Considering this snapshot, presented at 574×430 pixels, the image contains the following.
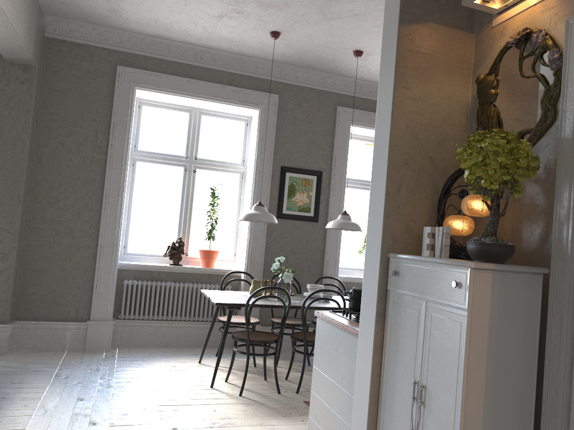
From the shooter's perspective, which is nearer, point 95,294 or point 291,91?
point 95,294

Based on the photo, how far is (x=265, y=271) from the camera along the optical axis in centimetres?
572

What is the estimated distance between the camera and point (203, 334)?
223 inches

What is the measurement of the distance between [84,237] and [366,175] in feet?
21.7

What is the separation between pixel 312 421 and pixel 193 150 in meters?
3.63

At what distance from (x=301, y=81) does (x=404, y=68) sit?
354 cm

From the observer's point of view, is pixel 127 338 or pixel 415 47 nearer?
pixel 415 47

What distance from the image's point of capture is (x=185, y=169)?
5.79m

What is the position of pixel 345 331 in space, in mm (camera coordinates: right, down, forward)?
(212, 674, 2876)

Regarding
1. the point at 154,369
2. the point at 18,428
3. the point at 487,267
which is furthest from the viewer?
the point at 154,369

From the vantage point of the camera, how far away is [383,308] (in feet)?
8.03

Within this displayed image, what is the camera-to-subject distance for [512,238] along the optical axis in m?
2.25

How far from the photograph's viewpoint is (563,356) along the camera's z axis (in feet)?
6.12

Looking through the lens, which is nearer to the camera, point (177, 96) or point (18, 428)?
point (18, 428)

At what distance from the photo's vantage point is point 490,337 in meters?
1.87

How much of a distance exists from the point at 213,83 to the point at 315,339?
11.1ft

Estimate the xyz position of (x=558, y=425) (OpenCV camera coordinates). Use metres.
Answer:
(0.94, 0.79, 1.86)

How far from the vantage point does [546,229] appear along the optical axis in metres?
2.07

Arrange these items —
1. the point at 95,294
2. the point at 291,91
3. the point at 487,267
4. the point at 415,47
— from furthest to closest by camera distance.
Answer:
the point at 291,91 > the point at 95,294 > the point at 415,47 > the point at 487,267

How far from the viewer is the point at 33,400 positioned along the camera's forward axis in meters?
3.59

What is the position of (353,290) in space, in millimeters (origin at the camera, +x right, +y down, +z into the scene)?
(291, 487, 3208)

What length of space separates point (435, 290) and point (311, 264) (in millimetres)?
3904

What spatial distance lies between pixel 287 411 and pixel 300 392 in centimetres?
51
